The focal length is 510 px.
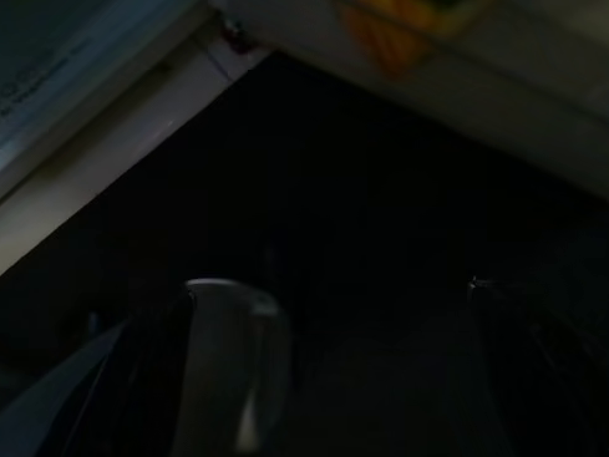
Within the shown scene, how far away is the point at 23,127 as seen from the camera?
1.654 feet

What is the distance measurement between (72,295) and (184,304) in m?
0.54

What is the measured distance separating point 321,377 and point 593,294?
12.88 inches

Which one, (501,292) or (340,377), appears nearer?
(501,292)

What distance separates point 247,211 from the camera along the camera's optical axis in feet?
1.93

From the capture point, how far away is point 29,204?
582mm

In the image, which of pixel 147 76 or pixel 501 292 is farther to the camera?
pixel 147 76

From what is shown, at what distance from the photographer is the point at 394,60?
0.824 ft

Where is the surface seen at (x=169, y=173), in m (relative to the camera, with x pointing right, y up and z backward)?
(-0.158, 0.065, -0.586)

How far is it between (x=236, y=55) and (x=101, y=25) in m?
0.15

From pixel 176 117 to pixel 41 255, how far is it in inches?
8.92

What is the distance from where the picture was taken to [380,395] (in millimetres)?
591

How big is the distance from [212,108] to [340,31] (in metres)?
0.34

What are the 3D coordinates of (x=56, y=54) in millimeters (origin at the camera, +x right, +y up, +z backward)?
(-236, 166, -463)

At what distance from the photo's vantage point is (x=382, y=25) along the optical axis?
0.743 ft

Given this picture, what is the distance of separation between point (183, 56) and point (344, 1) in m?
0.39

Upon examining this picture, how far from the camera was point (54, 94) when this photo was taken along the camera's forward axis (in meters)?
0.49

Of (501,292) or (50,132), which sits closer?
(501,292)

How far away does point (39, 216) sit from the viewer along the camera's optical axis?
58.3cm

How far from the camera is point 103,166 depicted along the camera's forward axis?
58.2cm

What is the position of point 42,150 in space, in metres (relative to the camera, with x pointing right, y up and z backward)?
(-0.288, 0.087, -0.542)
